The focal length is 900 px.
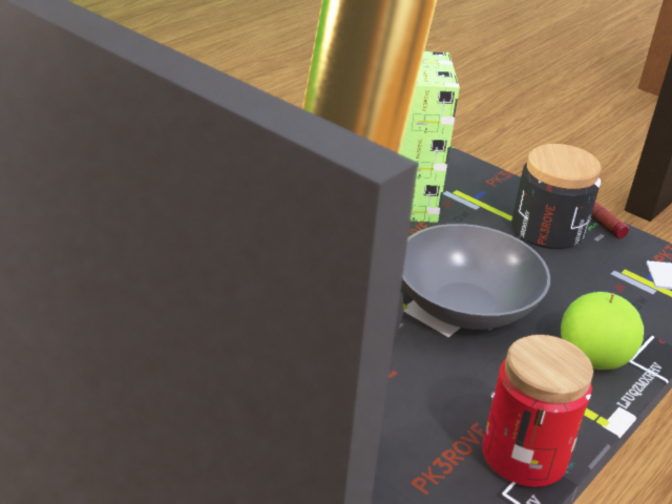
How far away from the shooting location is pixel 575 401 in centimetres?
71.2

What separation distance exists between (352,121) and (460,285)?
46.0 centimetres

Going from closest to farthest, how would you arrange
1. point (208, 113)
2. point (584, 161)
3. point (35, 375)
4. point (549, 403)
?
1. point (208, 113)
2. point (35, 375)
3. point (549, 403)
4. point (584, 161)

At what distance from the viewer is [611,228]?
3.549ft

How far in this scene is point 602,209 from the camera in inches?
43.35

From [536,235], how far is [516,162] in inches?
72.10

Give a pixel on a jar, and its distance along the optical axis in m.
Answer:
(537, 410), 0.708 m

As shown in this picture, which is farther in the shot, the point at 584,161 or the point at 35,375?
the point at 584,161

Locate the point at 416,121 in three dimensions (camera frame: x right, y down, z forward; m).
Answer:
(0.090, -0.146, 1.006)

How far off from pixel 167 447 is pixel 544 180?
2.176 ft

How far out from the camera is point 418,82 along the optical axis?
986mm

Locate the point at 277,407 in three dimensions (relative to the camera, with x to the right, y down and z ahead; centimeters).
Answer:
(-2.4, 6.5, 37.3)

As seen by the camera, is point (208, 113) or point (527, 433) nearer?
point (208, 113)

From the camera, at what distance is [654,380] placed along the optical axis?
0.883 meters

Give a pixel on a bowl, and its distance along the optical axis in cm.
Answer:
[474,275], 99.3 cm

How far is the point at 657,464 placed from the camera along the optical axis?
72.49 inches

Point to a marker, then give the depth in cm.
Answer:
(609,221), 108.6 cm

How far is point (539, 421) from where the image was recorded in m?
0.713

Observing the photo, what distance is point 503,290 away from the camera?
97.3 centimetres

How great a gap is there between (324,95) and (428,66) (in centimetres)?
49.3
